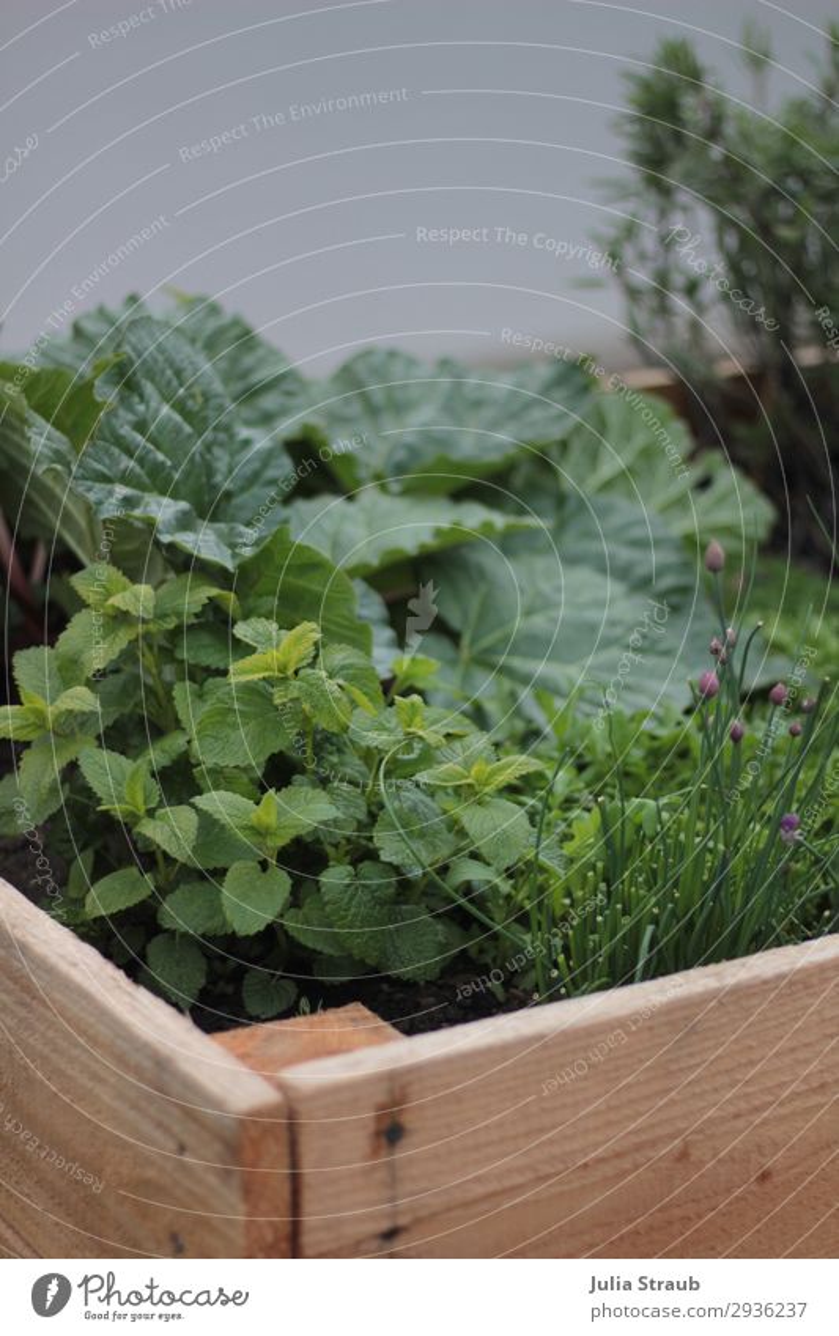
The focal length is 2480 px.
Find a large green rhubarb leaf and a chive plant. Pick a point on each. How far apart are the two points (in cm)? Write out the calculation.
Large green rhubarb leaf: at (436, 419), depth ≈ 225.0 cm
Chive plant: at (710, 839), depth ≈ 164.6 cm
Difference in the image plane ≈ 38.3 cm
Depth difference = 225.0 − 164.6 = 60.4 cm
Distance = √(difference in the image plane² + depth difference²) = √(38.3² + 60.4²) = 71.5 cm
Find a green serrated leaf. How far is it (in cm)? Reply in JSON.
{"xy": [413, 831], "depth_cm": 161.6}
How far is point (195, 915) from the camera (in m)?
1.62
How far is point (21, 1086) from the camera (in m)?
1.59
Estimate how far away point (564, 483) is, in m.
2.33
